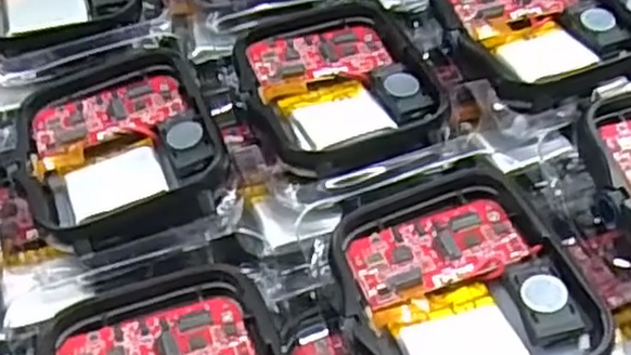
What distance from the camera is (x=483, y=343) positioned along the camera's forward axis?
0.410 ft

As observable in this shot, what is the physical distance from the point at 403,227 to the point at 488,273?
0.056ft

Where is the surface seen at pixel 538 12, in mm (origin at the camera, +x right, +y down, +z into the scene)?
(51, -38, 176)

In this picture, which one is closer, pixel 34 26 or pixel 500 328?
pixel 500 328

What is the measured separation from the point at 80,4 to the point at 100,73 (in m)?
0.02

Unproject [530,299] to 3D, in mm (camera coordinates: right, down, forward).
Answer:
(35, 20, 126)

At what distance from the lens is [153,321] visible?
0.13 m

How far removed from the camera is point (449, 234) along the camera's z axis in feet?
0.45

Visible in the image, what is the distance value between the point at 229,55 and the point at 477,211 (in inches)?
2.52

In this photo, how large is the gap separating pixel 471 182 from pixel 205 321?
0.05m

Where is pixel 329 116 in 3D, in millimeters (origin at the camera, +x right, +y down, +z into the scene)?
(3, -13, 160)

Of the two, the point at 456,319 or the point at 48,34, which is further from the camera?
the point at 48,34

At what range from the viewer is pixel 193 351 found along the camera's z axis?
12.7 centimetres

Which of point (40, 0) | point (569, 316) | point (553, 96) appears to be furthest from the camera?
point (40, 0)

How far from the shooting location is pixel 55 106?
163 millimetres

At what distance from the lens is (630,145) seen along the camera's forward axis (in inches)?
5.59

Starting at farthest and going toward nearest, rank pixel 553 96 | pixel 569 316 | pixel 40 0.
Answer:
1. pixel 40 0
2. pixel 553 96
3. pixel 569 316

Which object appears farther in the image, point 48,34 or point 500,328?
point 48,34

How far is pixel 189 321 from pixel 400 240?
1.54 inches

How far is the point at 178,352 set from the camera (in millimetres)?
127

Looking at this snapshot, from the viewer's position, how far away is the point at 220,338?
0.13m

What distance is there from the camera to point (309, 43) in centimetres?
17.3

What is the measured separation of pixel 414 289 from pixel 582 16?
8.1 centimetres
